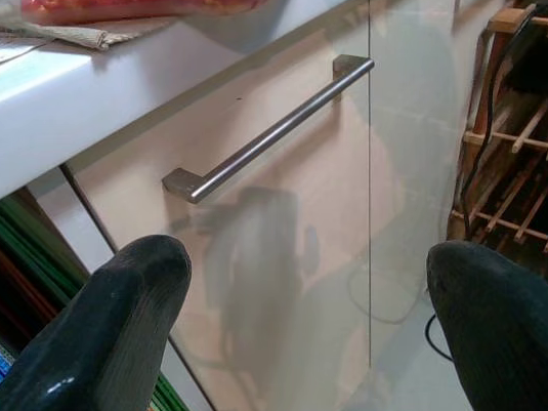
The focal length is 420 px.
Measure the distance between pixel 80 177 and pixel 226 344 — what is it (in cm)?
22.7

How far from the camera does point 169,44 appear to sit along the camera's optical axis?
0.207 metres

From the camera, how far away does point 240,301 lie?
0.371 metres

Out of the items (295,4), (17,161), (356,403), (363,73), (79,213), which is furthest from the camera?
(356,403)

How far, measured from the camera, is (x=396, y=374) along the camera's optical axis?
0.843m

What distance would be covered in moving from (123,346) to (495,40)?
26.68 inches

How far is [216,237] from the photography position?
314 millimetres

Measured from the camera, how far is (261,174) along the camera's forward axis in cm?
32.9

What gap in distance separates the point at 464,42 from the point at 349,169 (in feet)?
0.891

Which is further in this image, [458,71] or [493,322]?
[458,71]

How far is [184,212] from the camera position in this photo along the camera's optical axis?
0.912ft

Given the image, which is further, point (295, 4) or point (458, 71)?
point (458, 71)

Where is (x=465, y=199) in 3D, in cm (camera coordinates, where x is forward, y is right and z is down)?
(77.2, 35.7, -1.1)

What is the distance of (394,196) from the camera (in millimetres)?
568

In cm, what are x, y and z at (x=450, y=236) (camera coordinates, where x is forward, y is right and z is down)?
(86.1, 36.7, 6.4)

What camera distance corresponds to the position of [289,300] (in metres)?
0.443

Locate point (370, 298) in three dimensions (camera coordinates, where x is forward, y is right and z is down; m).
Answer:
(0.648, 0.151, 0.147)

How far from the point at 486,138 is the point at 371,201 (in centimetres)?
25.7

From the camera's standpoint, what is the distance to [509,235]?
0.808 meters

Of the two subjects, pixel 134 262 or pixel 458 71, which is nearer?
pixel 134 262

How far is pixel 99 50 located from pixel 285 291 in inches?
11.81

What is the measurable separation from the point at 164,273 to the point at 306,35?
269 millimetres

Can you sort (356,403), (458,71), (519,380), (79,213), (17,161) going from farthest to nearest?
1. (356,403)
2. (458,71)
3. (79,213)
4. (17,161)
5. (519,380)
